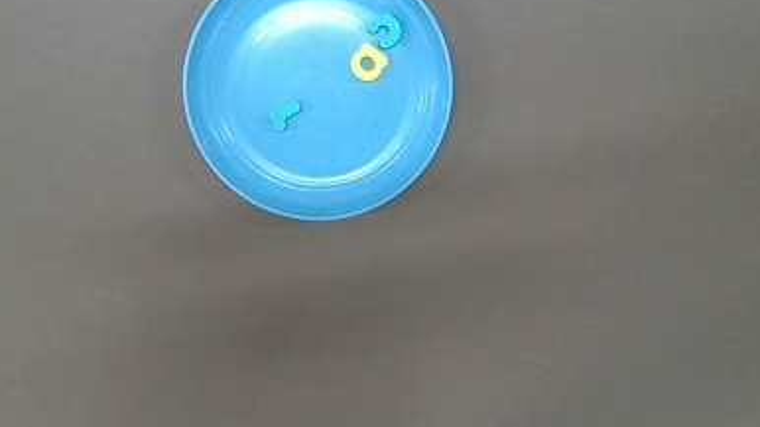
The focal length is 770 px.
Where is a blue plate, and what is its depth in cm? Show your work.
Pixel: (319, 71)
Opposite edges: (184, 85), (451, 85)
Apparent size = 451 - 184 = 267 px
Real size ≈ 19.6 cm
Distance = focal length × real size / apparent size = 770 × 19.6 / 267 = 56.5 cm
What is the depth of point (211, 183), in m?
0.59
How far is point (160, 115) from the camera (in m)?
0.58
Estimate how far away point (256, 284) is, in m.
0.61
